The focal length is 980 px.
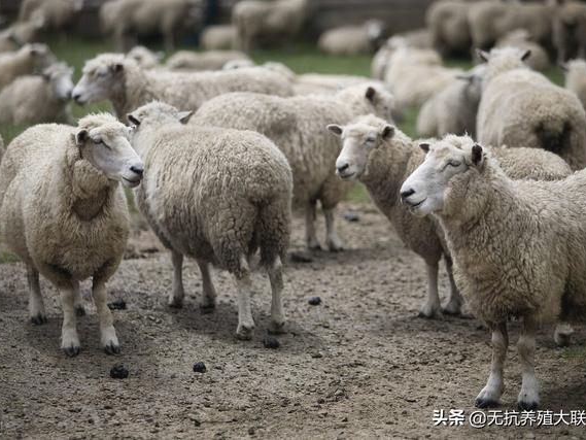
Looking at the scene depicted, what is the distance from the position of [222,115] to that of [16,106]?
5.48 m

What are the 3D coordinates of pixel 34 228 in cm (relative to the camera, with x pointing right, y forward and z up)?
(-178, 676, -6)

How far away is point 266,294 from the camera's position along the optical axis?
826 centimetres

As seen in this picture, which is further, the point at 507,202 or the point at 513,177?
the point at 513,177

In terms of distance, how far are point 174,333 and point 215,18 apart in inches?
653

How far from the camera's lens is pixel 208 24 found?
74.2 ft

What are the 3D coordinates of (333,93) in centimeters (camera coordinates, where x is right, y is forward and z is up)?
(51, 1240, 160)

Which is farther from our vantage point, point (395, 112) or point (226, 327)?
point (395, 112)

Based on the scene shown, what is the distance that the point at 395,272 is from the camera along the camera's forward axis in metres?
9.06

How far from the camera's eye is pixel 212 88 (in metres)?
10.4

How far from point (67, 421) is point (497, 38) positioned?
1485 centimetres

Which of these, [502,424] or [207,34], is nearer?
[502,424]

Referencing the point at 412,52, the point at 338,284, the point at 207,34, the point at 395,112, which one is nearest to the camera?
the point at 338,284

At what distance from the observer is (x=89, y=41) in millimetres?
21974

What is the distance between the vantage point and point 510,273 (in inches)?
226

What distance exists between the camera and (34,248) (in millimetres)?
6775

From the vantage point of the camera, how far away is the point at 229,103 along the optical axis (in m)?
9.18

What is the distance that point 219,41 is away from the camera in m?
21.0

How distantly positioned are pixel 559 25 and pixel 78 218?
13.1 m

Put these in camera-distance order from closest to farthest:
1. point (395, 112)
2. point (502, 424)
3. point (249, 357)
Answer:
point (502, 424), point (249, 357), point (395, 112)

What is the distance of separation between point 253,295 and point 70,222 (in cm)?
205

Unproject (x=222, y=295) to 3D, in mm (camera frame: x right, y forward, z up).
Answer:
(-589, 8270, -632)

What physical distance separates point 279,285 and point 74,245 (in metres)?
1.55
